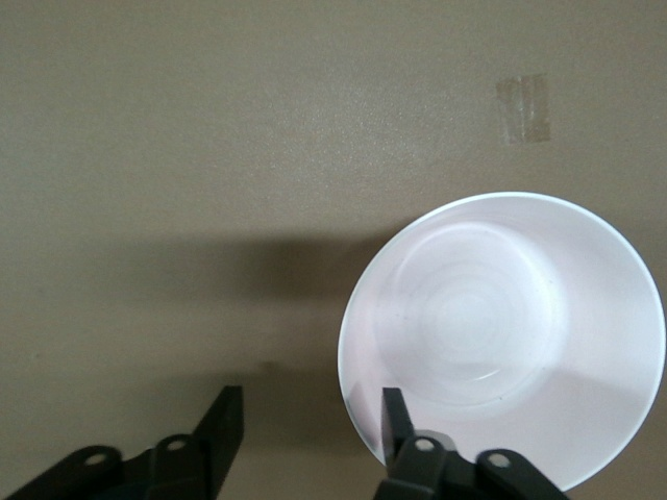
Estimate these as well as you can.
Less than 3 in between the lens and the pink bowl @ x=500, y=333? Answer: no
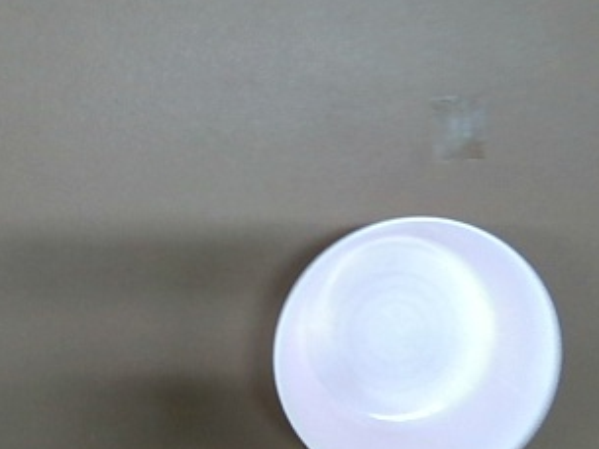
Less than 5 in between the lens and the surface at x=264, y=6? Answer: no
